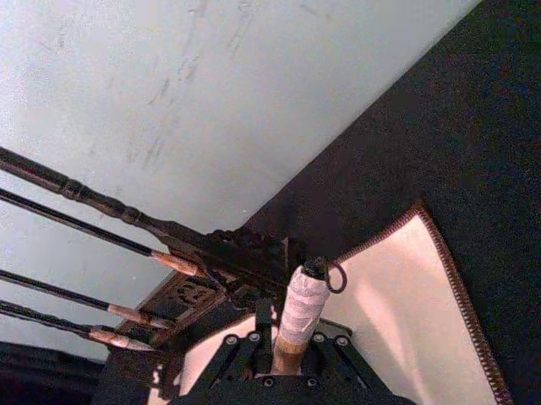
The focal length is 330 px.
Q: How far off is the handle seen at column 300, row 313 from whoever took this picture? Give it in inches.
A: 4.7 inches
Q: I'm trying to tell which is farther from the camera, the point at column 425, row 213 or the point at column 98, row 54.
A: the point at column 98, row 54
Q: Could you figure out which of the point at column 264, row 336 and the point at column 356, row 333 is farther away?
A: the point at column 356, row 333
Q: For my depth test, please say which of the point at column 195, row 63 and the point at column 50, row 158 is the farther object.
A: the point at column 50, row 158
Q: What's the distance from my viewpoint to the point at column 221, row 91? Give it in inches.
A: 13.4 inches
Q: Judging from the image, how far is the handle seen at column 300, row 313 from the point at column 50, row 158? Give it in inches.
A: 16.4 inches
